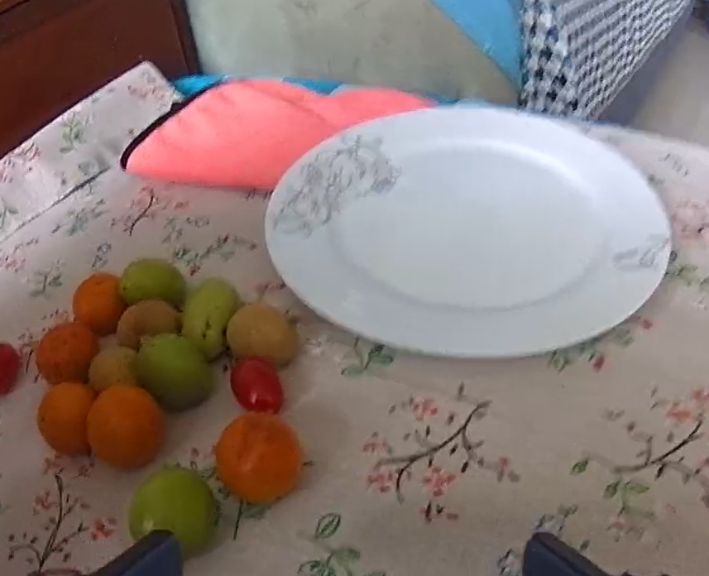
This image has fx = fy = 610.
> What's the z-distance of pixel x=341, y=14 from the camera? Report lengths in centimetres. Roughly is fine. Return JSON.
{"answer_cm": 49}
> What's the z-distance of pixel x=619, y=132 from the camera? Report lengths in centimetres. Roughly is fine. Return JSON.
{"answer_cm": 40}
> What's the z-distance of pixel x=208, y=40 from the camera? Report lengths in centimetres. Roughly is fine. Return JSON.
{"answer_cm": 58}
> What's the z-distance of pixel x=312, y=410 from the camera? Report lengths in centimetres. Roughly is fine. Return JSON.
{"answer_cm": 24}
